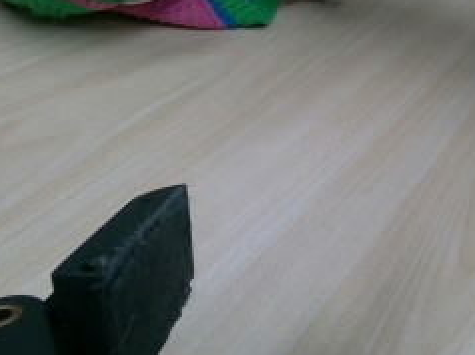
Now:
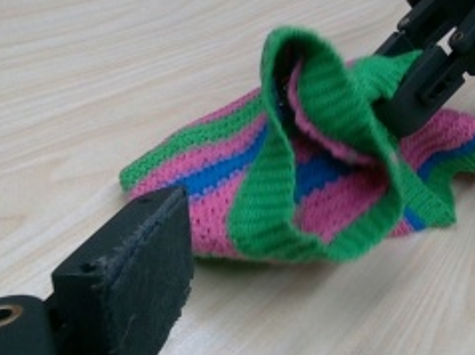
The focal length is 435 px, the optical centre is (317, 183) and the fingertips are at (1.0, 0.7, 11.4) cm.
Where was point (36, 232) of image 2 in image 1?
out of view
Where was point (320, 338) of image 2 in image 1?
[306, 301]
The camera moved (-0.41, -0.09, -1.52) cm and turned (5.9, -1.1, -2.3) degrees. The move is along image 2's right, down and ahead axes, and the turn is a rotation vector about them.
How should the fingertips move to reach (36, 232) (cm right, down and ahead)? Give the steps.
Same point in image 1: out of view, so can't triangulate
Depth ≈ 17.7 cm
Right of the camera = (x - centre x) * depth / focal length = (36 - 317) * 17.7 / 435 = -11.4 cm
Down from the camera = (y - centre y) * depth / focal length = (232 - 183) * 17.7 / 435 = 2.0 cm
Offset = (right, down, depth) - fingertips = (-11.4, 2.0, 17.7) - (1.0, 0.7, 11.4) = (-12.4, 1.3, 6.3) cm
Between the fingers? no
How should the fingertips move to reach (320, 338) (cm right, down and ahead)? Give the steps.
Same point in image 1: (306, 301)
Lens distortion: small
Corrected for the turn = (306, 301) rotated by (-5.9, 1.1, 2.3) degrees = (308, 350)
Shift in x = 308 - 320 = -12 px
Pixels from centre = 308 - 317 = -9 px
Depth = (focal length * move right - pixels from centre * move ahead) / shift = (435 * (-0.41) - (-9) * (-1.52)) / (-12) = (-178.35 - 13.68) / (-12) = -192.03 / (-12) = 16.0 cm
Right of the camera = (x - centre x) * depth / focal length = (320 - 317) * 16.0 / 435 = 0.1 cm
Down from the camera = (y - centre y) * depth / focal length = (338 - 183) * 16.0 / 435 = 5.7 cm
Offset = (right, down, depth) - fingertips = (0.1, 5.7, 16.0) - (1.0, 0.7, 11.4) = (-0.9, 5.0, 4.6) cm
Between the fingers? no
